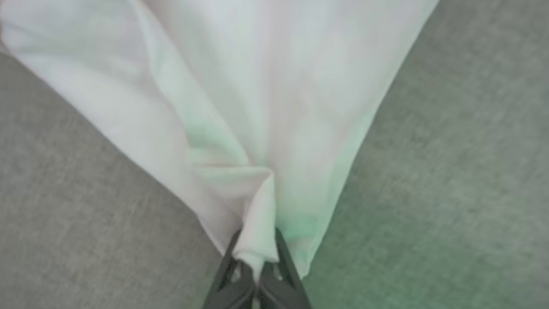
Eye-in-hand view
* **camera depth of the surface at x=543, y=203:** 94 millimetres
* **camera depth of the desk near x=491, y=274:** 94 millimetres
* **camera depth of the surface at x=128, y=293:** 98 millimetres
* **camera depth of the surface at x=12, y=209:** 99 millimetres
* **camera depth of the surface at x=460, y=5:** 91 millimetres
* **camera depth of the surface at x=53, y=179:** 98 millimetres
